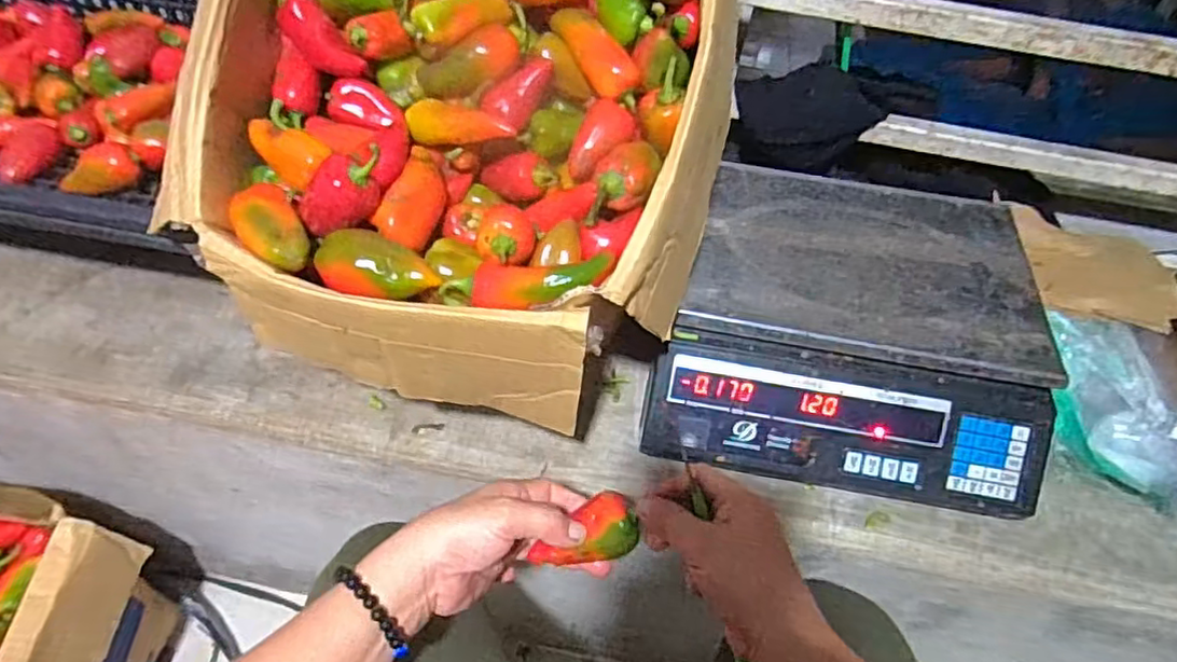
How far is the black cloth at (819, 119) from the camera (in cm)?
74.5
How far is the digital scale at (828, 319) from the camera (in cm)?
64.9
